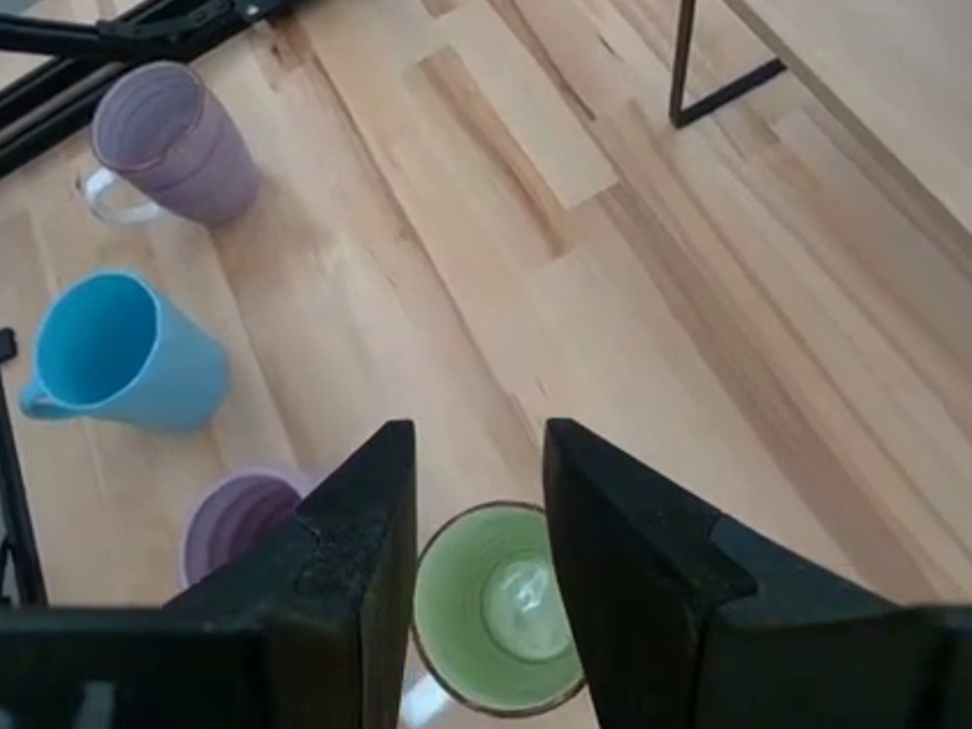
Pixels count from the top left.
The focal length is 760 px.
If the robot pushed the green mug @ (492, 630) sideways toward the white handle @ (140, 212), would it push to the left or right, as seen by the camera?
Left.
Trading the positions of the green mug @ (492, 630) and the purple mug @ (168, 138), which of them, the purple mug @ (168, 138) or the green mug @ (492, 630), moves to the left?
The green mug.
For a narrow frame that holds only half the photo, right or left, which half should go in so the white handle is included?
Left.
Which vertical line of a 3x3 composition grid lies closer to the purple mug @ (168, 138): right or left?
Left.
